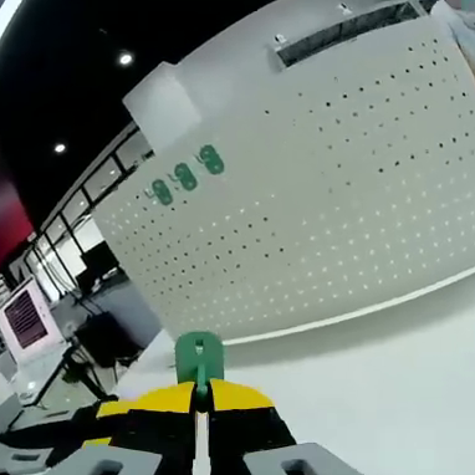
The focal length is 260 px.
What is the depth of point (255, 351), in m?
0.444
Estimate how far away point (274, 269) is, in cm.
39.6
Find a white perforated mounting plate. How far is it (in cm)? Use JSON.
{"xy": [347, 187], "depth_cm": 29.5}
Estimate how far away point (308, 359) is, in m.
0.348
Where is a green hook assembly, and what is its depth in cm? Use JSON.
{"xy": [199, 358], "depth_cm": 12.7}
